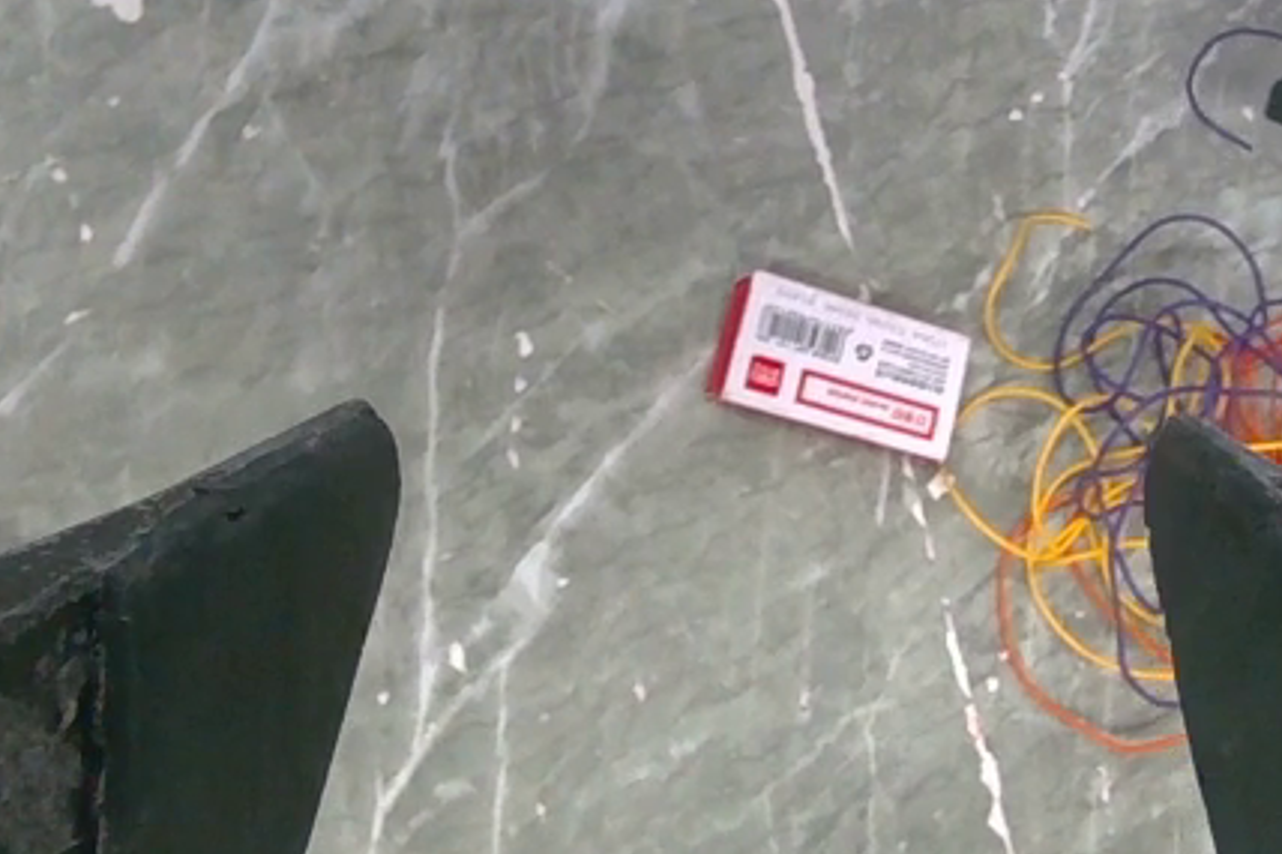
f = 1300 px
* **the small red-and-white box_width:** 38 mm.
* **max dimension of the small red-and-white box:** 72 mm.
